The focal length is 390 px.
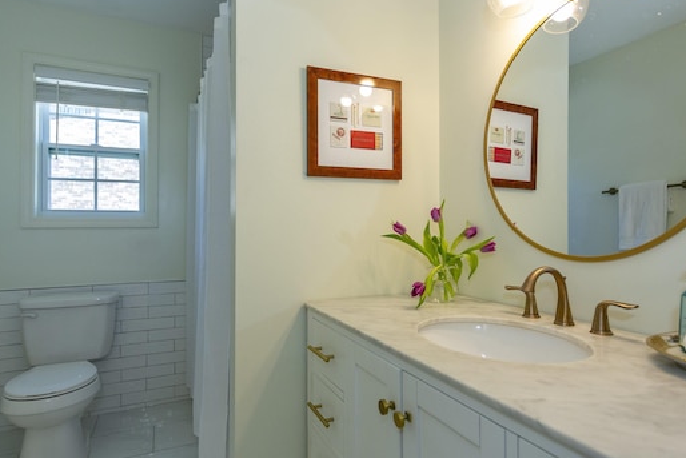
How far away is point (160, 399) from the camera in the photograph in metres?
2.62

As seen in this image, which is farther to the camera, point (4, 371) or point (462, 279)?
point (4, 371)

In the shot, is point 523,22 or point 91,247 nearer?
point 523,22

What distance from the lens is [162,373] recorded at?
2.62 metres

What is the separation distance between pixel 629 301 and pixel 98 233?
2711mm

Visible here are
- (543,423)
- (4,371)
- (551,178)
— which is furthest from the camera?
(4,371)

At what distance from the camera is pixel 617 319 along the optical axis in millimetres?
995

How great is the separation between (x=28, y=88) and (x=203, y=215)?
1.50 meters

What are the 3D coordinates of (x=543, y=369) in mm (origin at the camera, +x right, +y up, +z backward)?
(371, -258, -712)

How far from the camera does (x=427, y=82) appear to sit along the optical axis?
5.35 ft

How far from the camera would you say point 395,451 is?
33.2 inches

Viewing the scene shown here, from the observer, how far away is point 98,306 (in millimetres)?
2320

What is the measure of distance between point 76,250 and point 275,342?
1767 millimetres

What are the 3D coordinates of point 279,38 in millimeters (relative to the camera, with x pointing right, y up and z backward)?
(-218, 665, -1380)

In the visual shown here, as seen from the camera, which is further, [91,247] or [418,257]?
[91,247]

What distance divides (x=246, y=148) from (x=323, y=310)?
23.5 inches

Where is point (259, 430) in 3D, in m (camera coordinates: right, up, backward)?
(-0.28, -0.69, -1.36)

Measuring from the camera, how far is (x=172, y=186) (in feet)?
8.72

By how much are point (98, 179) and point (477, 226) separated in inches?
93.1

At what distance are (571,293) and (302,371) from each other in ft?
3.00

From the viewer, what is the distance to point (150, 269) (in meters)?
2.60

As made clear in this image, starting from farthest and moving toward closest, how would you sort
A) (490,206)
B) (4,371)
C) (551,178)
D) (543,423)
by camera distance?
(4,371), (490,206), (551,178), (543,423)

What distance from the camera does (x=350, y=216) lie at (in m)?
1.48
